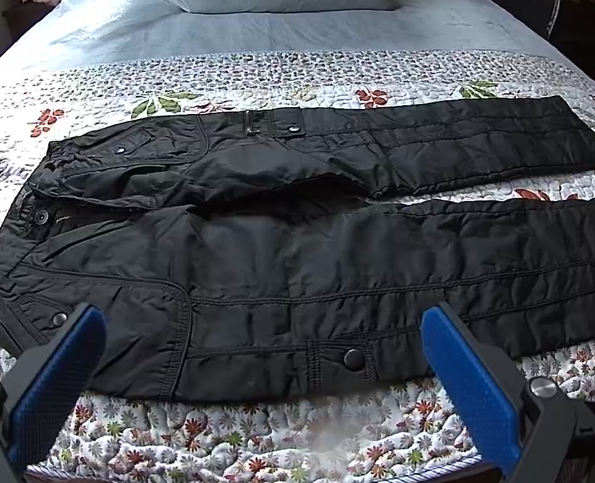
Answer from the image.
The range from the camera to point column 92, row 279 is 33.6 cm.
The range from the camera to point column 352, row 155 is 49.6 cm.
The range from the camera to point column 98, row 92 is 62.6 cm.
The range from the camera to point column 76, row 440 is 25.6 cm.
The range from the camera to point column 392, row 299 is 35.3 cm.
The range from the camera to point column 419, row 42 is 80.1 cm.
